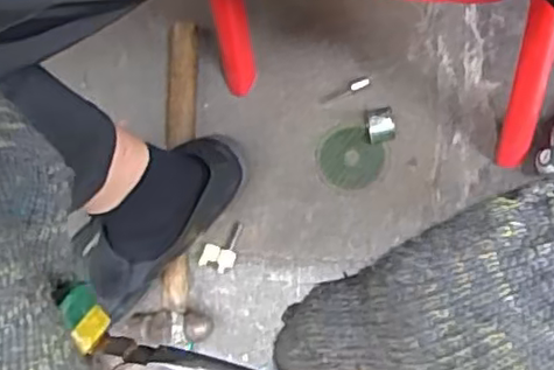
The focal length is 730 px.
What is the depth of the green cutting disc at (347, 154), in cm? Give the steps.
Edge pixels: (317, 158), (385, 158)
True size ≈ 6.7 cm
Size in pixels = 385 - 317 = 68 px
Distance = focal length * true size / size in pixels = 730 * 6.7 / 68 = 71.9 cm
